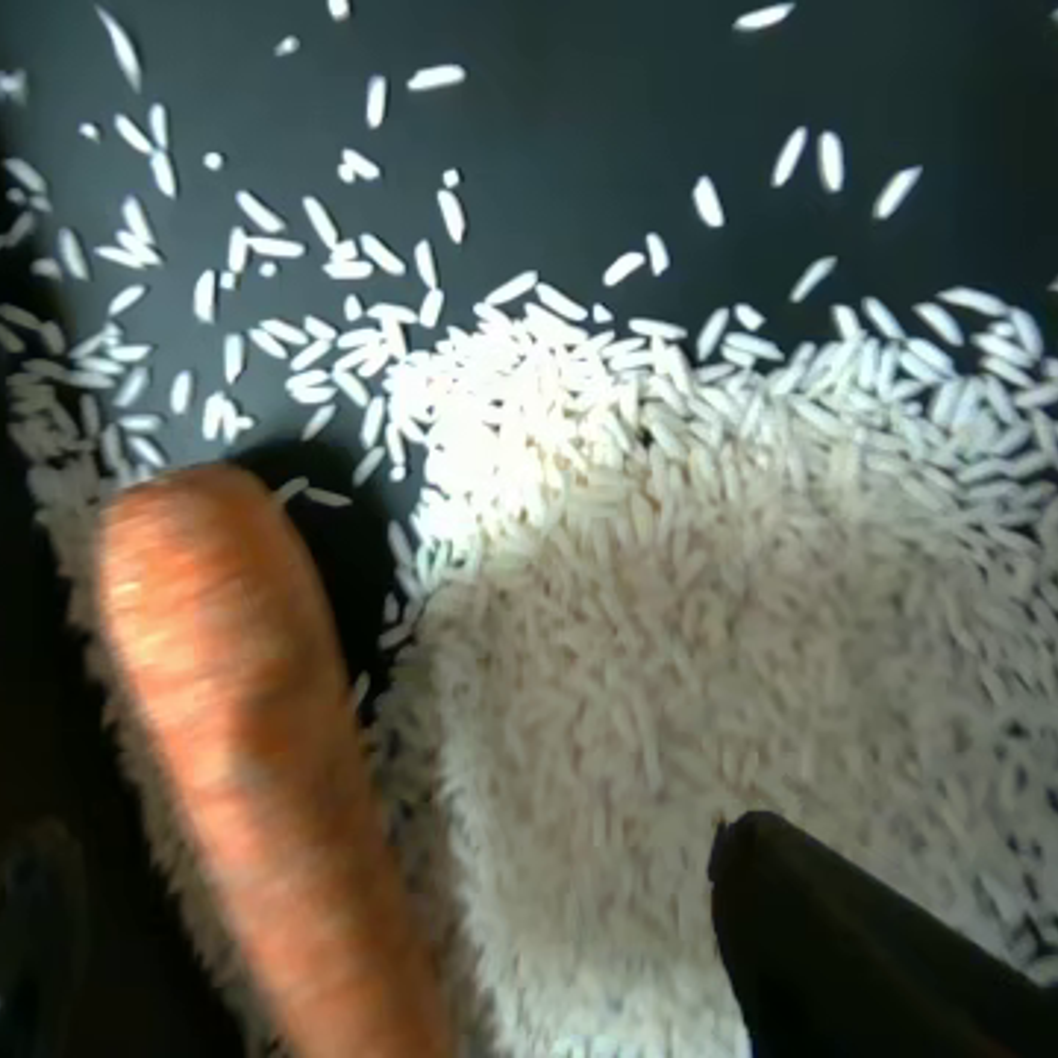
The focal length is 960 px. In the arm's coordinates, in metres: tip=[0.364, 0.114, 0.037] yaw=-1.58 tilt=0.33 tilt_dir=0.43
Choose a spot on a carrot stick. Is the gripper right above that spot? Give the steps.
Carrot stick: at (216, 612)
Where the gripper would land: (426, 717)
Error right in the image ≈ -0.023 m
Error up in the image ≈ 0.021 m
Image right, in the arm's axes = (cos(yaw), sin(yaw)) = (cos(-1.58), sin(-1.58)) = (-0.009, -1.000)
Image up, in the arm's axes = (-sin(yaw), cos(yaw)) = (1.000, -0.009)
Move = error right × image right + error up × image up = -0.023 × (-0.009, -1.000) + 0.021 × (1.000, -0.009) = (0.021, 0.023) m
New position = tip + move = (0.364, 0.114) + (0.021, 0.023) = (0.385, 0.137) m
Distance to move = √(0.021² + 0.023²) = 0.031 m
Lined up (within 0.02 m)? 0.031 ≥ 0.02, so no
